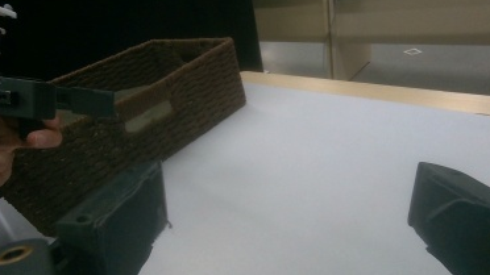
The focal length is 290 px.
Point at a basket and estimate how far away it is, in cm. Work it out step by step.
Pixel: (173, 78)
Edge pixels: (2, 192), (229, 38)
Span in pixels = sqrt((229 - 2)**2 + (192 - 38)**2) = 274 px
Actual span ~ 37.7 cm
Depth = focal length * actual span / span in pixels = 290 * 37.7 / 274 = 39.9 cm
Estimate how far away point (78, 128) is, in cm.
34.1
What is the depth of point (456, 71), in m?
1.862
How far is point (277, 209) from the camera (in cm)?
32.2
